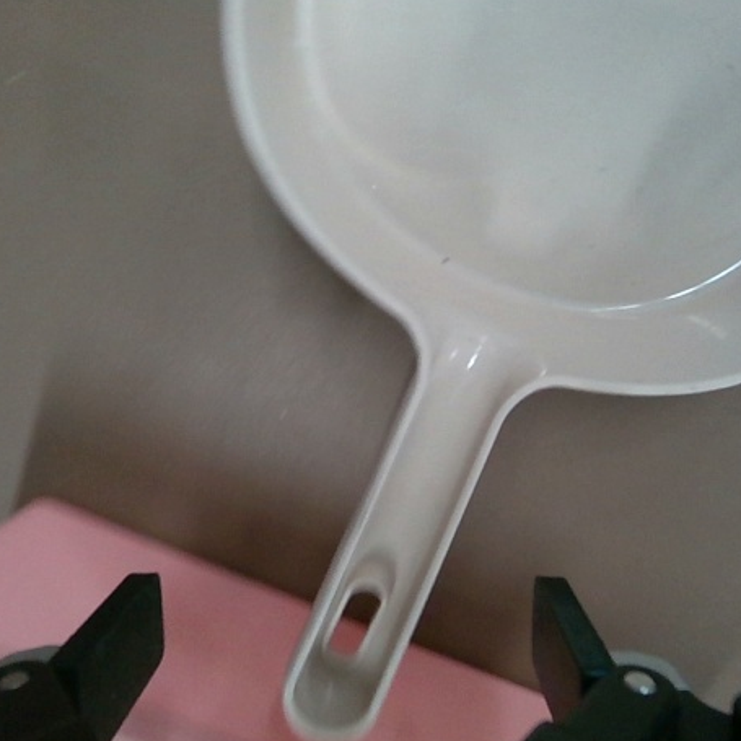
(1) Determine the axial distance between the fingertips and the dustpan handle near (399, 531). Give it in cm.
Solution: Around 1.9 cm forward.
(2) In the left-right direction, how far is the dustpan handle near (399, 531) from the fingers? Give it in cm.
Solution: From here, 1.4 cm to the right.
